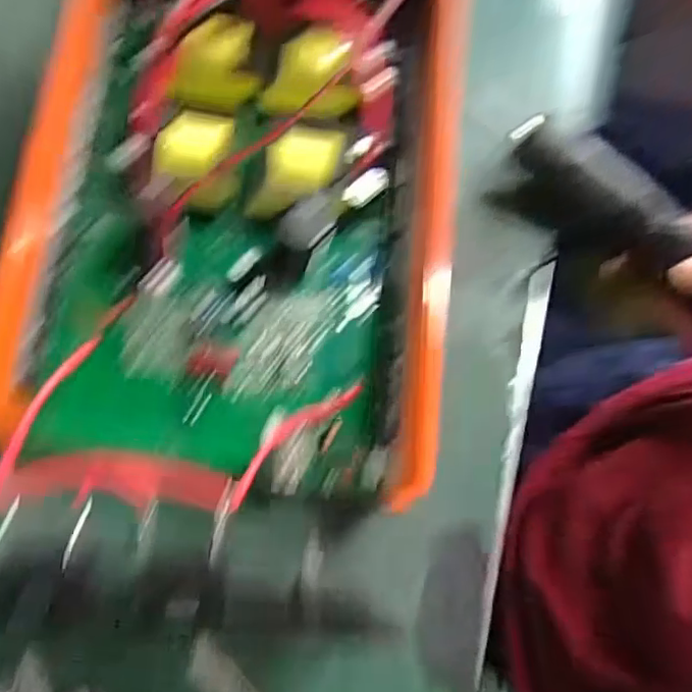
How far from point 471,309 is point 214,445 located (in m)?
0.17

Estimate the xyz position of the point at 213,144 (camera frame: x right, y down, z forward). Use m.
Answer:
(-0.071, -0.100, 0.299)

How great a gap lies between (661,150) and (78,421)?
80.5 centimetres

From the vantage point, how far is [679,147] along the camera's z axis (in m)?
0.86

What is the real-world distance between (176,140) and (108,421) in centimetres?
14.3

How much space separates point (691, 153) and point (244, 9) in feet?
2.37

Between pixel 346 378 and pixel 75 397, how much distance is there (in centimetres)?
13.5

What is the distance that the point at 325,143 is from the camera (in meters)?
0.32

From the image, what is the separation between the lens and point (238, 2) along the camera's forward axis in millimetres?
312

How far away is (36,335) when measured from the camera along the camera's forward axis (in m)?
0.26

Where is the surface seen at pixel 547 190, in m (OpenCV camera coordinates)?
(0.104, -0.087, 0.384)

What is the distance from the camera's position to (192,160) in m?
0.30

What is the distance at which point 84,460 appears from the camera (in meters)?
0.23

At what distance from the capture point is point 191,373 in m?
0.30

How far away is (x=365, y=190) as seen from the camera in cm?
32.3

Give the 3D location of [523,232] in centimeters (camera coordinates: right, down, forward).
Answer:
(9.3, -6.4, 38.8)

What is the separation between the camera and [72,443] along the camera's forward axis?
0.889ft

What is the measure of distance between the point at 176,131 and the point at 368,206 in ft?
0.34
